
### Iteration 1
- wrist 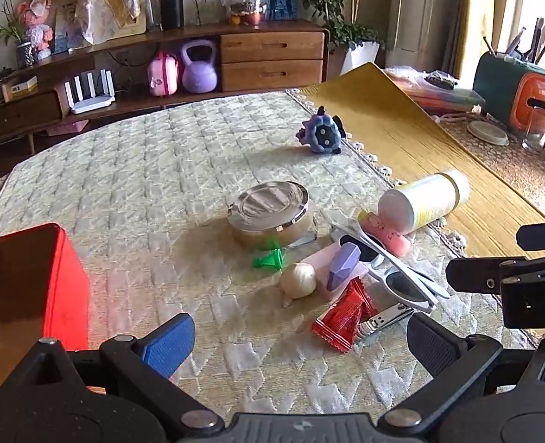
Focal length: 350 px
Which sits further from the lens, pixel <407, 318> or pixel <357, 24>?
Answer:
pixel <357, 24>
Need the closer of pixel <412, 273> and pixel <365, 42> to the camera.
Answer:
pixel <412, 273>
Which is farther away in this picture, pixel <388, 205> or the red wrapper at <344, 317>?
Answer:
pixel <388, 205>

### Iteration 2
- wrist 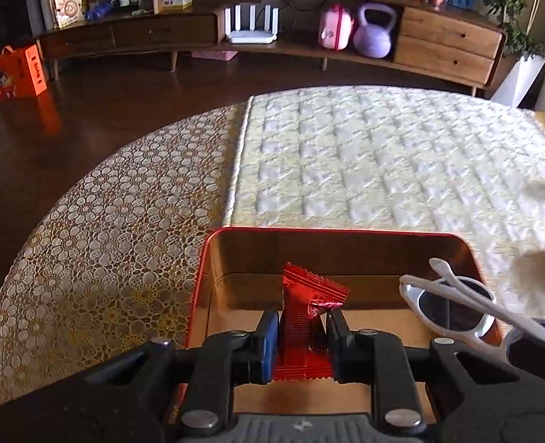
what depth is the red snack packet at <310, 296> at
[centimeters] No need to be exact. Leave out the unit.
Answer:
15
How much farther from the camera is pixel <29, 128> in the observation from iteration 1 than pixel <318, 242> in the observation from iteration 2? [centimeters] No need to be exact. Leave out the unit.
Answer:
121
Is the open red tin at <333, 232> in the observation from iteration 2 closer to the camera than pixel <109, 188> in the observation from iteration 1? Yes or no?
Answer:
yes
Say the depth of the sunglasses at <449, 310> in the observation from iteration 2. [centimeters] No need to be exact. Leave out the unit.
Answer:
16
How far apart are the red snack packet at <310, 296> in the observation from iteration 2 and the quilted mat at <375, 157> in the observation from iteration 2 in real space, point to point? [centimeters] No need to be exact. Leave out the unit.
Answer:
27
